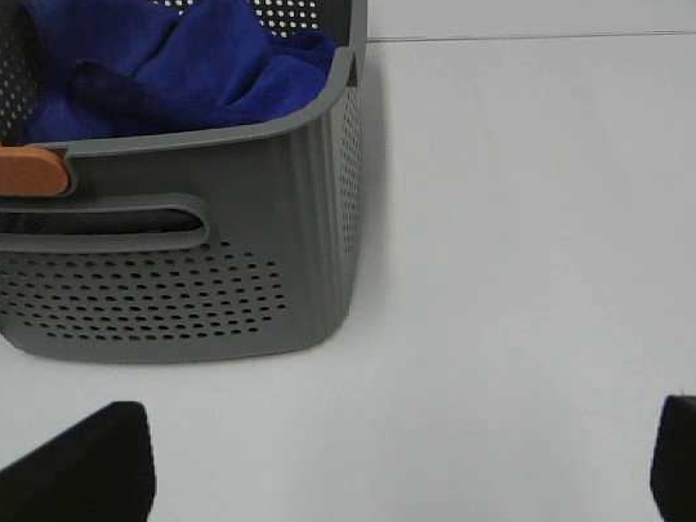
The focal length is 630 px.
Projected onto the approach axis, the distance from the fingertips to the grey perforated basket @ x=251, y=267 comes to 0.232 metres.
Centering the tool tip on the grey perforated basket @ x=251, y=267 calls for a sideways translation of 0.081 metres left.
